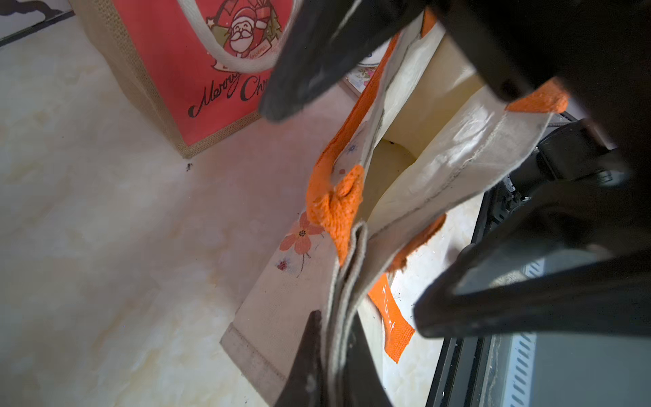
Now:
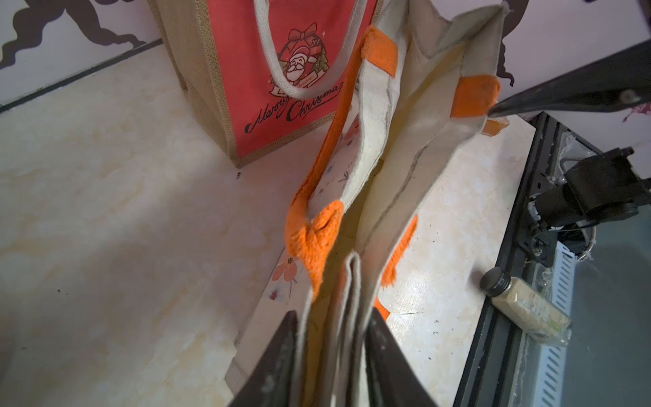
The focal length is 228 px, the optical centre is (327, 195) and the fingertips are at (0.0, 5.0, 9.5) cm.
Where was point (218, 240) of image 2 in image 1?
[169, 243]
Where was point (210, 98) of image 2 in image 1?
[131, 75]
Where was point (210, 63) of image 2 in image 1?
[110, 27]
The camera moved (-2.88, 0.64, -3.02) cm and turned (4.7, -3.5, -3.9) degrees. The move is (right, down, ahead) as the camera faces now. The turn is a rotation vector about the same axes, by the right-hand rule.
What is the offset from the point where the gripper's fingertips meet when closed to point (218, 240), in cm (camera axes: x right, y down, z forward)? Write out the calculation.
Same point in image 1: (169, 243)
Lens distortion: small
With the camera's turn undone = (169, 243) rotated by (-4.7, 3.5, 3.9) degrees = (183, 250)
Disparity in x = 183 - 218 = -35 px
Pixels from centre = 183 - 327 = -144 px
Depth = (focal length * move right - pixels from centre * move ahead) / disparity = (228 * (-2.88) - (-144) * (-3.02)) / (-35) = (-656.64 - 434.88) / (-35) = -1091.52 / (-35) = 31.2 cm
Right of the camera: about -14.9 cm
Down from the camera: about 5.9 cm
Offset = (right, down, depth) - fingertips = (-14.9, 5.9, 31.2) - (0.0, 5.0, 9.5) = (-14.9, 0.9, 21.7) cm
Between the fingers? no
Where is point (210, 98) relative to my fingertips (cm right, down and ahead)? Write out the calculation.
Same point in image 1: (131, 75)
Lens distortion: small
With the camera's turn undone = (131, 75) rotated by (-4.7, 3.5, 3.9) degrees = (168, 91)
Disparity in x = 168 - 210 = -42 px
Pixels from centre = 168 - 327 = -159 px
Depth = (focal length * move right - pixels from centre * move ahead) / disparity = (228 * (-2.88) - (-159) * (-3.02)) / (-42) = (-656.64 - 480.18) / (-42) = -1136.82 / (-42) = 27.1 cm
Right of the camera: about -14.0 cm
Down from the camera: about -10.8 cm
Offset = (right, down, depth) - fingertips = (-14.0, -10.8, 27.1) - (0.0, 5.0, 9.5) = (-14.0, -15.8, 17.6) cm
Between the fingers? no
